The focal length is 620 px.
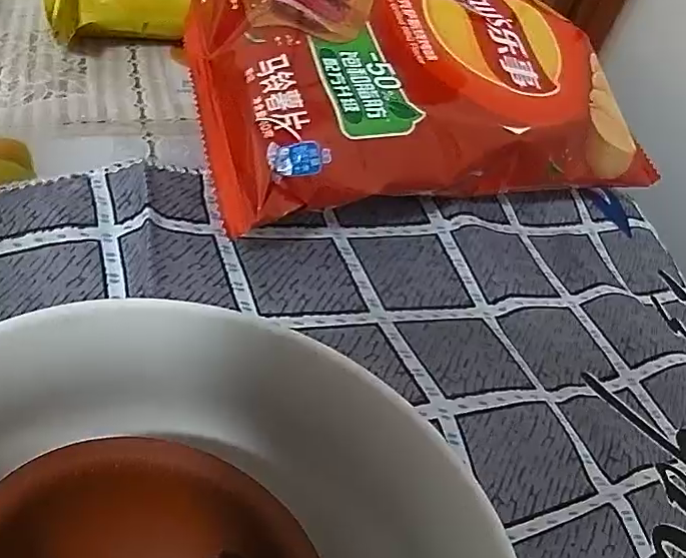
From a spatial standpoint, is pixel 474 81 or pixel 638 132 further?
pixel 638 132

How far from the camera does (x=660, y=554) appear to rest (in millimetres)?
148

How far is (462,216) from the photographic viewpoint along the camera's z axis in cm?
24.0

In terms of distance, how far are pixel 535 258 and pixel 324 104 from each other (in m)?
0.109

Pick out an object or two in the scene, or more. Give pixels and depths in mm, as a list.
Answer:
- white bowl (168,384): 109 mm

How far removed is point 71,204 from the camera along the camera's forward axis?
18.3cm

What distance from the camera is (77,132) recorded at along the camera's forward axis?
0.716 feet

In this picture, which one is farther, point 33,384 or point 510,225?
point 510,225

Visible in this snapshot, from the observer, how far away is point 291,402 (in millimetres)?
111

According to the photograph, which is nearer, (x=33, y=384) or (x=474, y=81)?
(x=33, y=384)

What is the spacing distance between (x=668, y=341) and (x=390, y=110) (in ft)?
0.453

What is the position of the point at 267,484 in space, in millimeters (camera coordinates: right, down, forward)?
(-14, 39, 114)

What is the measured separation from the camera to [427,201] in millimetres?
243

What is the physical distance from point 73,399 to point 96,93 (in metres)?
0.185

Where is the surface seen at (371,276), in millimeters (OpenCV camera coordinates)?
(9, -1, 210)

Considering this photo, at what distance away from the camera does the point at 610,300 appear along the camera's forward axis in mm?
233

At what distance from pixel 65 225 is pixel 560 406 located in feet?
0.546

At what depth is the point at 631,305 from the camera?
0.235 metres
